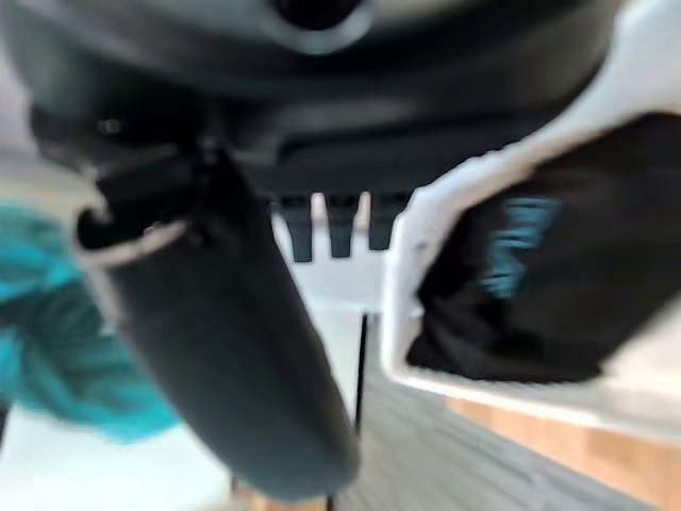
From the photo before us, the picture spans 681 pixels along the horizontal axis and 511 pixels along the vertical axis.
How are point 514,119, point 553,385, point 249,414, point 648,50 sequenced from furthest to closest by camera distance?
point 553,385 > point 648,50 > point 249,414 > point 514,119

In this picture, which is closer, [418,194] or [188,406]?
[188,406]

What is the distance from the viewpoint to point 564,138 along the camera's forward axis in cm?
29.1

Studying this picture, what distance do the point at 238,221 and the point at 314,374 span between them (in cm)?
4.6

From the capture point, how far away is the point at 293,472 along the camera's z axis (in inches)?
3.97

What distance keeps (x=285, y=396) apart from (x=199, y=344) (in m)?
0.028

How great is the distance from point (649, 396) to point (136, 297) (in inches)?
13.69

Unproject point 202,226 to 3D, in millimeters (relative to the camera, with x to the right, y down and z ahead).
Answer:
(-26, -8, 60)

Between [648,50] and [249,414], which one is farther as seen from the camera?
[648,50]

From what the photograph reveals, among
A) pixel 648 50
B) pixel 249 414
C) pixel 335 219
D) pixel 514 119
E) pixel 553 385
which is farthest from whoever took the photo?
pixel 553 385

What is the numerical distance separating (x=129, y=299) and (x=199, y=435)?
4.7 centimetres

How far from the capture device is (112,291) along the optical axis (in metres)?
0.061

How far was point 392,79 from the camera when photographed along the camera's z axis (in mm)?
51

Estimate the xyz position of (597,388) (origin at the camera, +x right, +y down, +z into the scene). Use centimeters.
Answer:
(22.1, 10.4, 27.3)

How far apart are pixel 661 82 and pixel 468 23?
298 millimetres

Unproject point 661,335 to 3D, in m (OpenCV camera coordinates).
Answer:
(0.255, 0.054, 0.250)

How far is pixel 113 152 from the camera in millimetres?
54

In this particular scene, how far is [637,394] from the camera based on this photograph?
0.825ft

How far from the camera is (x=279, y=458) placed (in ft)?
0.311

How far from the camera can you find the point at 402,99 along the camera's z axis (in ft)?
0.177

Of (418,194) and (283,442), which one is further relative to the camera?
(418,194)

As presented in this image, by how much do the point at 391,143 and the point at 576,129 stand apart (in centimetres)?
31.1

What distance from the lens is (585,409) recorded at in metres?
0.248
